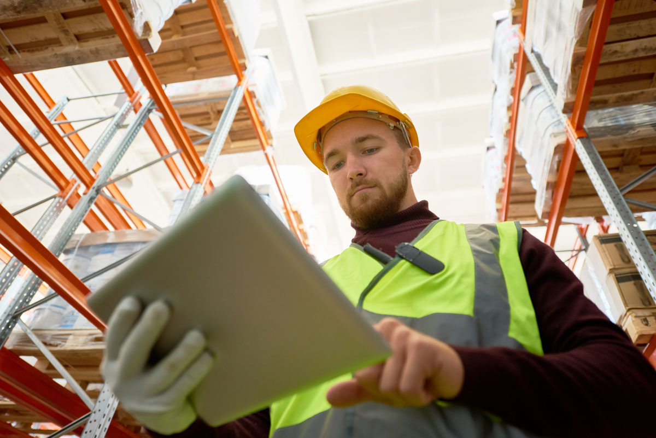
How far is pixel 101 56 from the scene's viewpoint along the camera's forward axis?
4.04 meters

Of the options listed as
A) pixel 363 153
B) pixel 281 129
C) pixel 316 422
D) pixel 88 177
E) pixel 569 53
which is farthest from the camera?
pixel 281 129

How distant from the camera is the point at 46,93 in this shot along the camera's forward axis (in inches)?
286

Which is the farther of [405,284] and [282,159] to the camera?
[282,159]

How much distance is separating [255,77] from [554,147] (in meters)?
4.04

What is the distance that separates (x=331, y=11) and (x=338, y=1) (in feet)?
0.83

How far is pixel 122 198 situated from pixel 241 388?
310 inches

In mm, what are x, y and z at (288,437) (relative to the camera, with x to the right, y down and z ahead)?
(-120, 659, 1251)

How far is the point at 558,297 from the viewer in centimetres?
128

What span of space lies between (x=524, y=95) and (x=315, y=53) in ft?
19.7

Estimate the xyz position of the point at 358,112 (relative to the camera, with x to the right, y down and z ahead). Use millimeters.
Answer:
(176, -615, 2406)

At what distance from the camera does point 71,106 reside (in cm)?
1002

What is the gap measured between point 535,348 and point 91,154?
20.2 ft

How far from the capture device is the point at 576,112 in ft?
11.9

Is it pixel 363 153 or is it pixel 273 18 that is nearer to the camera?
pixel 363 153

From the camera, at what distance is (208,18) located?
16.3ft

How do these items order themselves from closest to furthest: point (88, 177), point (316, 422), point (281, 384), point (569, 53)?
point (281, 384), point (316, 422), point (569, 53), point (88, 177)

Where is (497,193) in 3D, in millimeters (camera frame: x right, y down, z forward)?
(2760, -418, 6746)

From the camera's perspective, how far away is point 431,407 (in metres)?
1.07

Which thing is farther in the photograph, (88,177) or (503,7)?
(503,7)

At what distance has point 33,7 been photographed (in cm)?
351

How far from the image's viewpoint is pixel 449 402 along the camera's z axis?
90 centimetres

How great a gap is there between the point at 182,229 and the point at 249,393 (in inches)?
17.3
